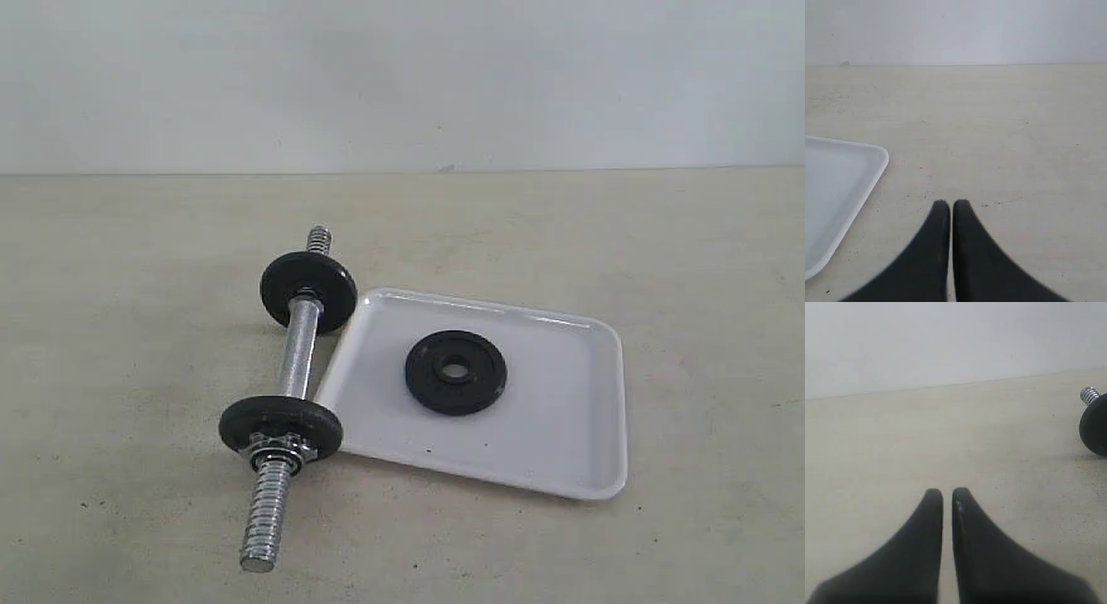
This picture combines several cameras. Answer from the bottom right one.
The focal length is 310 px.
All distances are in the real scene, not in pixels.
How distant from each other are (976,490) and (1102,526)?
14.3 centimetres

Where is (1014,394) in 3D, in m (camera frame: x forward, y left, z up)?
(0.613, -0.115, 0.116)

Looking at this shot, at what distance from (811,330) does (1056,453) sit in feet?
1.728

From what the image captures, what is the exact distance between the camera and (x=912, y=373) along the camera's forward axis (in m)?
0.676

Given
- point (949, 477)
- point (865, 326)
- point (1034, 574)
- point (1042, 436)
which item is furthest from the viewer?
point (865, 326)

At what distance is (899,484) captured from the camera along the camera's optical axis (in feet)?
1.361

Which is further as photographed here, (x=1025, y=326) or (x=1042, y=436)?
(x=1025, y=326)

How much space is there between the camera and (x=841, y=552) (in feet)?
1.096

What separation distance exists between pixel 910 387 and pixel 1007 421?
269 millimetres

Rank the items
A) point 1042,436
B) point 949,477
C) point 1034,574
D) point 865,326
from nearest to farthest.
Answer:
point 1034,574
point 949,477
point 1042,436
point 865,326

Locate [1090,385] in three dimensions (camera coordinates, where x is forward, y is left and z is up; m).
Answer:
(0.624, -0.267, 0.135)

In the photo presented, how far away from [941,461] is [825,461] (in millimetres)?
180

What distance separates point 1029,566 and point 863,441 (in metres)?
0.475

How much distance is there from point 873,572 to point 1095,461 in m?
0.418

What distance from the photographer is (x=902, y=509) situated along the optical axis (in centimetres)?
37.8

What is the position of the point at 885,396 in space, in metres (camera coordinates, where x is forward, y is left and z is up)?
(0.655, 0.150, 0.122)

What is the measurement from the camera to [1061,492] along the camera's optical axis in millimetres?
383

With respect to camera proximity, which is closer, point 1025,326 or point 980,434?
point 980,434

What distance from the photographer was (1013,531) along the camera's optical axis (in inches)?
13.40

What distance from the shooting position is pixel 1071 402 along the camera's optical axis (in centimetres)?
57.0

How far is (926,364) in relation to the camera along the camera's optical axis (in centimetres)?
66.4

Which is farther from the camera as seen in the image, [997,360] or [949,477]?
[997,360]

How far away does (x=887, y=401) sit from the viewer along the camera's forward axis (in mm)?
631
